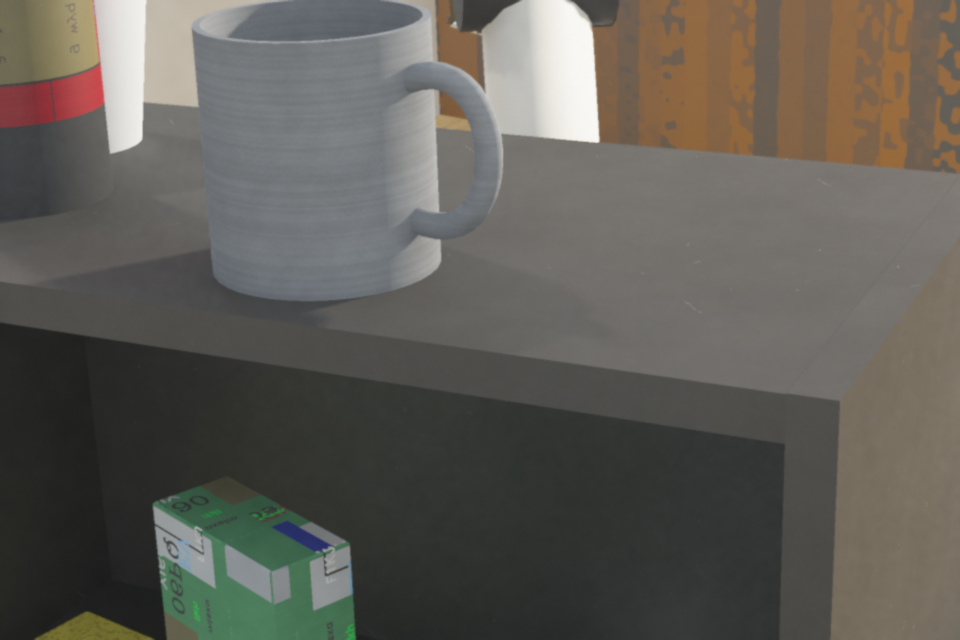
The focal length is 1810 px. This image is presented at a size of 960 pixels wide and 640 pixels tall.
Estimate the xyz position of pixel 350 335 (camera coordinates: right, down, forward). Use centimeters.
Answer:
(-4.5, 0.5, 62.8)

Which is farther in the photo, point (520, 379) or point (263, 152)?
point (263, 152)

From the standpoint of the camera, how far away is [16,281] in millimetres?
690

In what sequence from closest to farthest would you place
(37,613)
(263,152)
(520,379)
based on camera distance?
(520,379) < (263,152) < (37,613)

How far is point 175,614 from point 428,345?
0.808 ft

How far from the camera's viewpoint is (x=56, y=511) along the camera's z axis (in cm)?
102.9

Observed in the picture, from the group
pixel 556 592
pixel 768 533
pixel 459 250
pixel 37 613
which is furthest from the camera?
pixel 37 613

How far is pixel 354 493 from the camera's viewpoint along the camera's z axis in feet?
3.23

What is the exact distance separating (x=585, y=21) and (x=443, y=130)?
436 millimetres

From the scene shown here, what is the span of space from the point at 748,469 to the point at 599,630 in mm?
132

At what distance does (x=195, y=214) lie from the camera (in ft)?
2.51

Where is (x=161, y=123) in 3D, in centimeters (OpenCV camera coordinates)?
(-16.1, -10.0, 91.9)

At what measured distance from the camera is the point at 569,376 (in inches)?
23.44

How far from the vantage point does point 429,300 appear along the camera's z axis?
2.150ft

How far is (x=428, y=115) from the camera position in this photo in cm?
66.7

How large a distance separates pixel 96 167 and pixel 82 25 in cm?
6.2

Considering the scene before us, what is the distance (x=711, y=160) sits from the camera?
820mm

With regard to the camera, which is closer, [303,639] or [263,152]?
[263,152]

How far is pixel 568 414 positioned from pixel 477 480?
0.227 ft

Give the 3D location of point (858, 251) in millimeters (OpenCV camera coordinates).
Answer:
(144, -26, 692)

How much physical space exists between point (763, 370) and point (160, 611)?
562 millimetres

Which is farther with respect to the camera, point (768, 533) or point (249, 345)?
point (768, 533)

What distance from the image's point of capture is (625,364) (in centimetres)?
59.1
